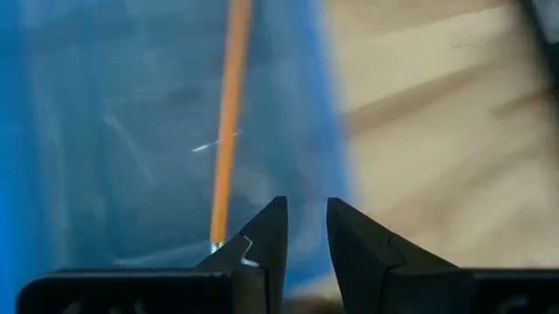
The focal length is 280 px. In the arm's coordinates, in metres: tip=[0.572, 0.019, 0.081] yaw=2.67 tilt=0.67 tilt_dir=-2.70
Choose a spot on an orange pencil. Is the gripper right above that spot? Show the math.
Orange pencil: at (228, 131)
Spot straight below the gripper: (247, 208)
Offset right in the image ≈ -0.014 m
Offset up in the image ≈ 0.048 m
Image right, in the arm's axes = (cos(yaw), sin(yaw)) = (cos(2.67), sin(2.67)) = (-0.891, 0.454)
Image up, in the arm's axes = (-sin(yaw), cos(yaw)) = (-0.454, -0.891)
Move = offset right × image right + offset up × image up = -0.014 × (-0.891, 0.454) + 0.048 × (-0.454, -0.891) = (-0.009, -0.049) m
Target = tip + move = (0.572, 0.019) + (-0.009, -0.049) = (0.563, -0.030) m
Length of the move = √((-0.009)² + (-0.049)²) = 0.050 m
Lined up (within 0.02 m)? 0.050 ≥ 0.02, so no
